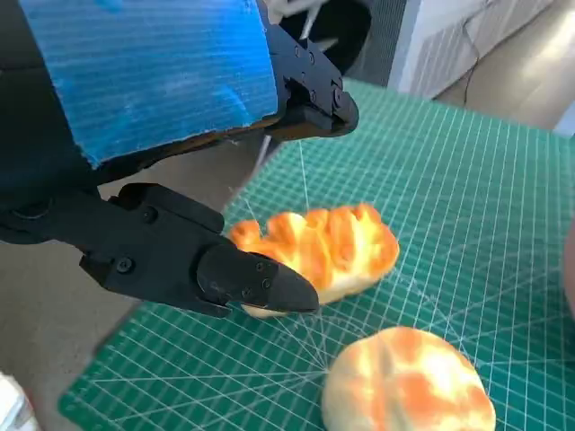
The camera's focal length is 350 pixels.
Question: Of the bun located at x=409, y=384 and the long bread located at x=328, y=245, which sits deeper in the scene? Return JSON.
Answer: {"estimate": "long bread"}

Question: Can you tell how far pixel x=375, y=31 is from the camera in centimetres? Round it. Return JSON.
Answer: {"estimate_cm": 116}

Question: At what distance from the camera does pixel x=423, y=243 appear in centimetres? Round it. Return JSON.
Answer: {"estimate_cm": 28}

